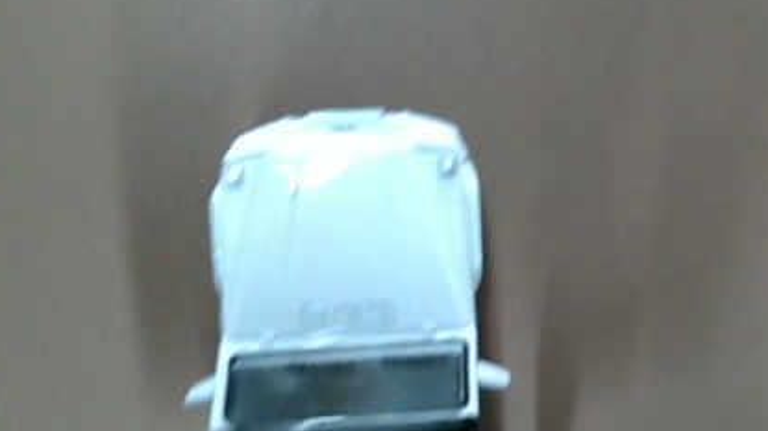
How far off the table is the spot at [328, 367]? 3.3 centimeters
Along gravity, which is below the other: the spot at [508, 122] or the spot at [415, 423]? the spot at [508, 122]
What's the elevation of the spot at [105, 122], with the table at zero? 0.0 centimeters
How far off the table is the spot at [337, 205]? 2.8 centimeters
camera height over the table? 15.9 centimeters
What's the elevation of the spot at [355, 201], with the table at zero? 2.8 centimeters
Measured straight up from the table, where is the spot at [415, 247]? 2.7 centimeters
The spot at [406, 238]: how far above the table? 2.7 centimeters
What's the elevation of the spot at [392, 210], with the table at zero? 2.8 centimeters
